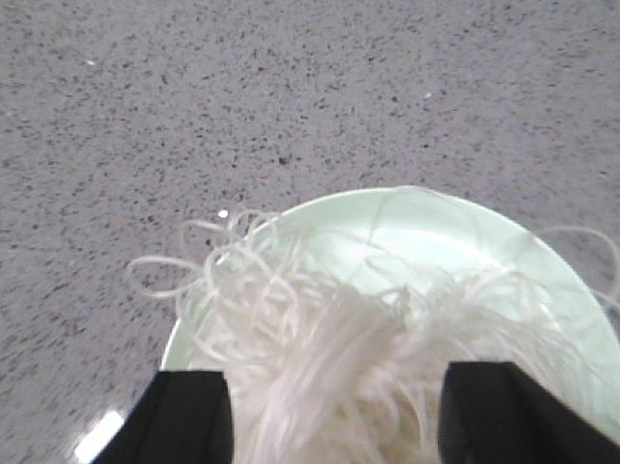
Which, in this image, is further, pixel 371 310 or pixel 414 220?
pixel 414 220

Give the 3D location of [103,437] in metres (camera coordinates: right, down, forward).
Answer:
(-0.086, 0.086, 0.264)

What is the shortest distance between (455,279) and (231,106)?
0.145 meters

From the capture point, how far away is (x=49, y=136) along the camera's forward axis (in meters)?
0.328

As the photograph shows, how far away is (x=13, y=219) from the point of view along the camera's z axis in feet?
1.017

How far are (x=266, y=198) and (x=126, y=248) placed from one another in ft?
0.230

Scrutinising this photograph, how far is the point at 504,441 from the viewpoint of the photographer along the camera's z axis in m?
0.090

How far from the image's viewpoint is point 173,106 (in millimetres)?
330

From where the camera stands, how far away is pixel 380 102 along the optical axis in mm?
320

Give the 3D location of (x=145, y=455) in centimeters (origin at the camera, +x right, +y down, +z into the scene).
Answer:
(-2.2, 3.1, 8.6)

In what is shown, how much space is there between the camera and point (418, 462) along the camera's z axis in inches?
7.32

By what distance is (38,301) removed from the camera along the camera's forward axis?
291mm

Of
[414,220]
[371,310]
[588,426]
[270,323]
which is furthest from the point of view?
[414,220]

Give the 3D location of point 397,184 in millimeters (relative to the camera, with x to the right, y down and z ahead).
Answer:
(42, -23, 299)

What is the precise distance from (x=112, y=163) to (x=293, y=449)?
0.193m

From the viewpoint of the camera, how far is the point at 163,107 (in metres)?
0.330

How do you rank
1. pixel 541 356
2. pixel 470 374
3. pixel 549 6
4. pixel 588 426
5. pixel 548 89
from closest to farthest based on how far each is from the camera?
1. pixel 588 426
2. pixel 470 374
3. pixel 541 356
4. pixel 548 89
5. pixel 549 6

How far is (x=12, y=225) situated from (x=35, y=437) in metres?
0.103

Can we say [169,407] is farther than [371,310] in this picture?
No

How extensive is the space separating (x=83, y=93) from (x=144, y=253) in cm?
10.2

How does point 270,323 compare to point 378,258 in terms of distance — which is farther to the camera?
point 378,258

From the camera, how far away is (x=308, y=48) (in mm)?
338

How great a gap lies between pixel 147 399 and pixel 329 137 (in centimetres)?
22.9
